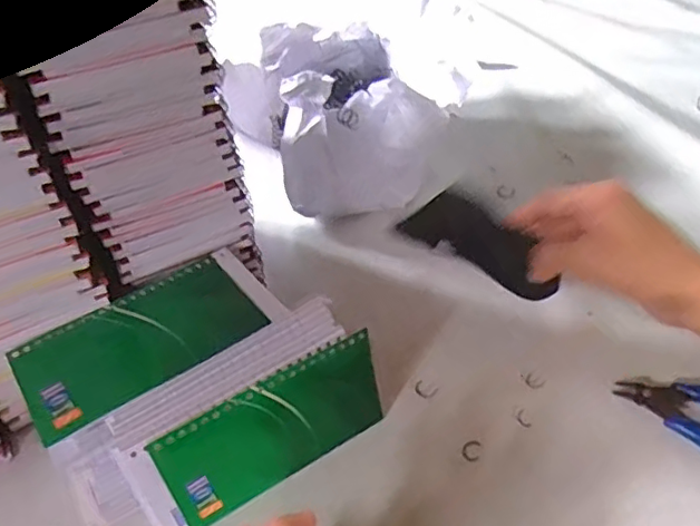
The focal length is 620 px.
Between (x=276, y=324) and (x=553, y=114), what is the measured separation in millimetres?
412

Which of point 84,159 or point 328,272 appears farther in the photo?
point 328,272

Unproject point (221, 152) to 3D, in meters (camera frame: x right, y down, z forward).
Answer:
(-0.075, -0.065, 0.362)

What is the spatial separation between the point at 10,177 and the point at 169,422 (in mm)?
143

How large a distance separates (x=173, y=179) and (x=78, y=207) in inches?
2.13

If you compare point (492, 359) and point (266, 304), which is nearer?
point (266, 304)

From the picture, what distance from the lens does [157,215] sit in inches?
14.71

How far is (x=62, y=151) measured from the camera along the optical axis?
317mm

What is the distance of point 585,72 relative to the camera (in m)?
0.67

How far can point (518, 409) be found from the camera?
39.2cm

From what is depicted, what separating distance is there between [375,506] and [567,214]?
0.665ft

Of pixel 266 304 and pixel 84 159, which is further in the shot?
pixel 266 304

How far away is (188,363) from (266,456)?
0.07m

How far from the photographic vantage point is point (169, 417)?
31.4 cm

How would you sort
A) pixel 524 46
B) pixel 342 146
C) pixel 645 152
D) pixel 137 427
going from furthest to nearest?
1. pixel 524 46
2. pixel 645 152
3. pixel 342 146
4. pixel 137 427

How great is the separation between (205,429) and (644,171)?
443 millimetres

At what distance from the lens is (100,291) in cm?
36.5

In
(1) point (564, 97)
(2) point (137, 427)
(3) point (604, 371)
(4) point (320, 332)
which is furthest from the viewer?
(1) point (564, 97)

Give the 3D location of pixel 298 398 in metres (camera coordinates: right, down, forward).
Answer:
(-0.029, 0.075, 0.345)

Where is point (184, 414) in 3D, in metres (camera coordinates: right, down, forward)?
(-0.084, 0.077, 0.315)

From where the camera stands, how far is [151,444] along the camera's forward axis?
307mm

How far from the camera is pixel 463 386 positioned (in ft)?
1.34

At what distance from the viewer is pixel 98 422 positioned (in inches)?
12.41
